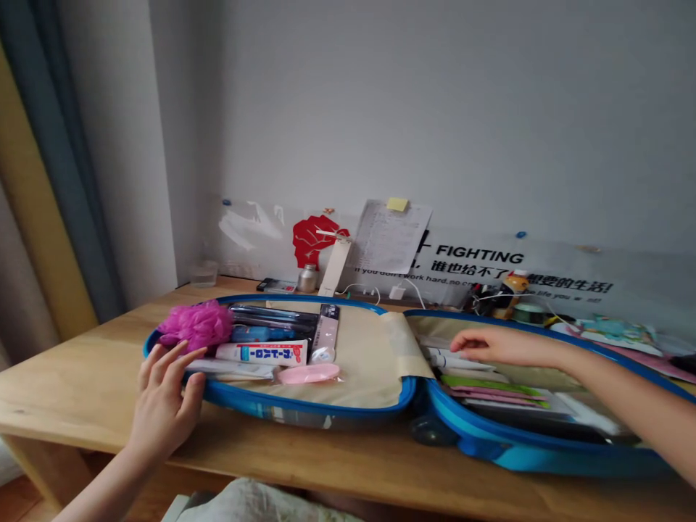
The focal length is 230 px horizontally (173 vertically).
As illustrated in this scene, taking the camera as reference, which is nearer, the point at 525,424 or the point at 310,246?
the point at 525,424

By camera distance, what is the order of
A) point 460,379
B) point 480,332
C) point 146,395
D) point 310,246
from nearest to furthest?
point 146,395
point 480,332
point 460,379
point 310,246

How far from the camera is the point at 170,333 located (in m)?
0.339

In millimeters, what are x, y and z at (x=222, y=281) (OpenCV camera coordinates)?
(-459, 97, 788)

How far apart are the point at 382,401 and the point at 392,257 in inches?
23.05

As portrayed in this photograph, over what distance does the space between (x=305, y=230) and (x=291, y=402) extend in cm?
62.8

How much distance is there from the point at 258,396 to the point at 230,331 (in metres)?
0.176

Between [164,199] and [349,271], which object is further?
[349,271]

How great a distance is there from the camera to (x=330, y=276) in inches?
30.87

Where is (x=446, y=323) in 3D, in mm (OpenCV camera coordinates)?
(234, 202, 576)

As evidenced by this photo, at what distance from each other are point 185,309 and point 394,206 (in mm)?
644

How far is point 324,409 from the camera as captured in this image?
0.260 metres

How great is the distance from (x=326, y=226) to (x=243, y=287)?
0.398 metres

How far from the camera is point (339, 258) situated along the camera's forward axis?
2.520 ft

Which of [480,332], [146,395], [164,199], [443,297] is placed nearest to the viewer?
[146,395]

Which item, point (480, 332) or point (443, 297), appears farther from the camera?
point (443, 297)

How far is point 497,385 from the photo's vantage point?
40.0cm

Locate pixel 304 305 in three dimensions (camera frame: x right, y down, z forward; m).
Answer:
(-0.105, 0.140, 0.533)

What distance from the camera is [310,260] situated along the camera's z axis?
814 mm

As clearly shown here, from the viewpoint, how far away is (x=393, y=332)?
0.436 m

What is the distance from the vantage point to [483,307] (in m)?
0.823

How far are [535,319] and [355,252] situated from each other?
60.2 cm

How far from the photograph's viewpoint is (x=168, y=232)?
596 mm
